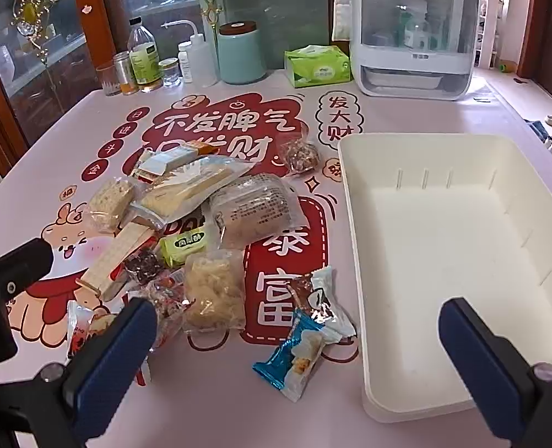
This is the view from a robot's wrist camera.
### Find a blue snack packet. Give the pixel, then the depth in cm.
(x=297, y=354), 27.9 centimetres

### At which pixel can you see an empty white bin, and how far away, in cm?
(x=462, y=241), 36.8 centimetres

